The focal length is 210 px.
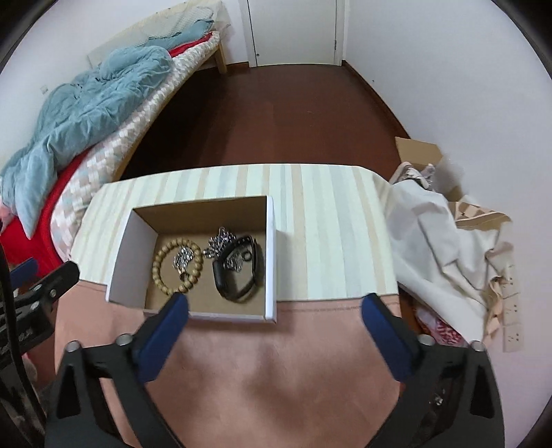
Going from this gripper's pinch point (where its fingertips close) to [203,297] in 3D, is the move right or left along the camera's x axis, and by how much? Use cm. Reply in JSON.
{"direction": "left", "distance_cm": 8.7}

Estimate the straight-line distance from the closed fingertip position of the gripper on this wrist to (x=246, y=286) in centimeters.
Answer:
10.8

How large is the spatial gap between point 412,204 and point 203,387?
26.45 inches

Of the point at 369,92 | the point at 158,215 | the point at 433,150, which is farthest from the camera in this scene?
the point at 369,92

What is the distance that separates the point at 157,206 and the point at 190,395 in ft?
0.754

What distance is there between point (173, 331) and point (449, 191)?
3.027 feet

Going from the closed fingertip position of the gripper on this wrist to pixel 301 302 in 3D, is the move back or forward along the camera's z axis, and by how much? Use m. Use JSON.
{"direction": "forward", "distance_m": 0.102}

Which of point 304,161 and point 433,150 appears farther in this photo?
point 304,161

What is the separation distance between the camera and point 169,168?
99.6cm

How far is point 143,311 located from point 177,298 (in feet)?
0.554

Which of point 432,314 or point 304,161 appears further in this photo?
point 304,161

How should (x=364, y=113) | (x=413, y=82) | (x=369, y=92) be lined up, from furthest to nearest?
1. (x=369, y=92)
2. (x=364, y=113)
3. (x=413, y=82)

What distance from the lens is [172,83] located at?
71.1 cm

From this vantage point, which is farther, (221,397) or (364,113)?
(364,113)

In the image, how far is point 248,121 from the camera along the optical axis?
3.729 ft

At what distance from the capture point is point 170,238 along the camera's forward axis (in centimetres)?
27.8

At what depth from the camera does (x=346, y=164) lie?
92.9 centimetres

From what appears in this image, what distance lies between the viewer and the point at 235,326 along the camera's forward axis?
0.223 meters

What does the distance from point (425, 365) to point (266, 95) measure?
1.624 metres

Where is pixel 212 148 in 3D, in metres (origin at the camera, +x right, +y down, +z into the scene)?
(-0.330, -0.458, 1.038)

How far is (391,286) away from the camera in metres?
0.229

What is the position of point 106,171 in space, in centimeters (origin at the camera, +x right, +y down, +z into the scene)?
(-46.0, -17.2, 43.1)

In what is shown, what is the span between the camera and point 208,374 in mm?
197

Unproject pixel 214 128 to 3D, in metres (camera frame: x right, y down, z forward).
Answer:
(-0.363, -0.634, 1.132)

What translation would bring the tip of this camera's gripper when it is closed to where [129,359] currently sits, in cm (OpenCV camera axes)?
(-5.7, 1.1, -7.2)

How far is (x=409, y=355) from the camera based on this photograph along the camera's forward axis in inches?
2.38

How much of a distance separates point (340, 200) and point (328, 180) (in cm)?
4.0
